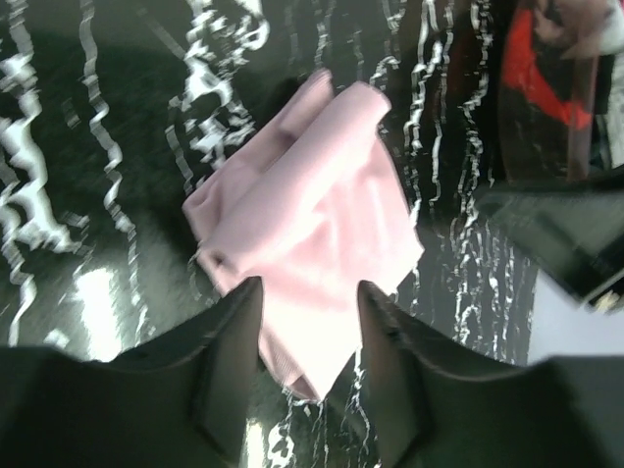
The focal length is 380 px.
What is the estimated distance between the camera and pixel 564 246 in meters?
0.22

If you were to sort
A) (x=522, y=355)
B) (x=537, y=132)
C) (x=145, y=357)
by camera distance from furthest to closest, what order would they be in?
(x=522, y=355), (x=537, y=132), (x=145, y=357)

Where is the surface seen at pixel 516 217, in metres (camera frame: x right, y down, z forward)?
(0.124, -0.010, 0.229)

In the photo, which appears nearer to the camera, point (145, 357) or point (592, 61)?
point (145, 357)

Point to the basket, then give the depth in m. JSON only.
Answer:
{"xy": [584, 127], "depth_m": 0.378}

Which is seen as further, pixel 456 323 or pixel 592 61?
pixel 456 323

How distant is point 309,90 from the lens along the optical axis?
26.2cm

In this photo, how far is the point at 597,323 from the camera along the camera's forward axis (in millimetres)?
671

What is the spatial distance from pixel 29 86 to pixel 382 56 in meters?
0.26

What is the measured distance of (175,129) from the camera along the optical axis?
223 millimetres

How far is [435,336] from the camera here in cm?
8.8

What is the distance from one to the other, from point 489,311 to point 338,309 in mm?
380

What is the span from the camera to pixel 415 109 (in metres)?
0.37

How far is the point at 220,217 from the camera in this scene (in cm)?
23.3

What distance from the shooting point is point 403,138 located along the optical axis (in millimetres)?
365

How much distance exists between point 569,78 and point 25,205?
46.4 centimetres

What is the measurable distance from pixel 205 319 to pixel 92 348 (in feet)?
0.50

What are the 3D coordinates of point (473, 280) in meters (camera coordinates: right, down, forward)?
(0.215, 0.062, 0.506)
